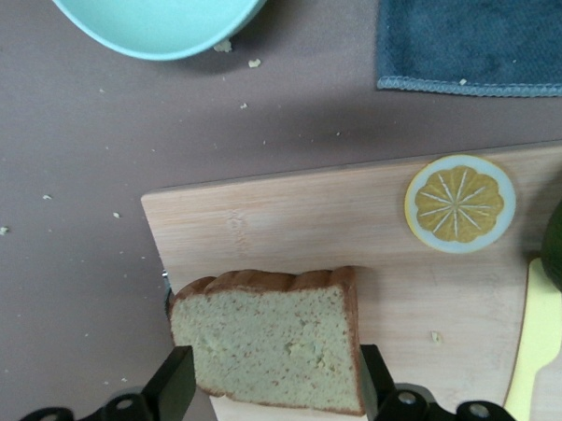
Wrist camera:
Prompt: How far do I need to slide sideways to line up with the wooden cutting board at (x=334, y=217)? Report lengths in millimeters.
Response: right 33 mm

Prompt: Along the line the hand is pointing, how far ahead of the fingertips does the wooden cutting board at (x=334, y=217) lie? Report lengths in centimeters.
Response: 7.0 cm

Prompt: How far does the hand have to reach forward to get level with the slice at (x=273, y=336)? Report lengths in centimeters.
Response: 8.8 cm

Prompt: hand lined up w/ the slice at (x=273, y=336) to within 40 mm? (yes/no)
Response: yes

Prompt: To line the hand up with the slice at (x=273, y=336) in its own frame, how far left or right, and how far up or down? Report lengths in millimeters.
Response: left 8 mm; down 29 mm

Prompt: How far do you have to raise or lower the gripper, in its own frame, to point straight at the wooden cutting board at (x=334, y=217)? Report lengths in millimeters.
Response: up 57 mm

